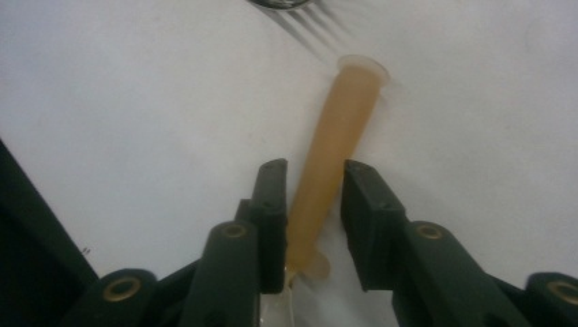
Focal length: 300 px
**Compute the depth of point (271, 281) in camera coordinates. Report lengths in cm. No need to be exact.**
About 7 cm.

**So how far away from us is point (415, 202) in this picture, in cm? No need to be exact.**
About 11 cm.

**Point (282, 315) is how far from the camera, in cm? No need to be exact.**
About 10 cm.

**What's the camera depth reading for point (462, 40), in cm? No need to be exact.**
About 12 cm.

